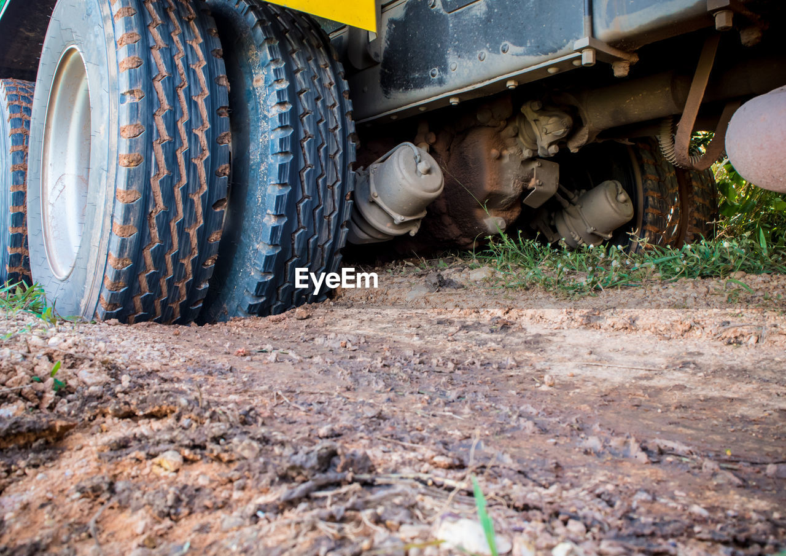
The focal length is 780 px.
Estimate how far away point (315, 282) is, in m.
1.744
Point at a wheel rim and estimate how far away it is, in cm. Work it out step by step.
Position in the image: (66, 163)
Edges: (59, 279), (72, 46)
Size in the image = √((72 − 59)² + (279 − 46)²) = 233 px
True size ≈ 54.0 cm
Distance from the camera = focal length × true size ÷ size in the image = 780 × 54.0 ÷ 233 = 180.8 cm
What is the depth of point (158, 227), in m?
1.501
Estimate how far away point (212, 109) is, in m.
1.558
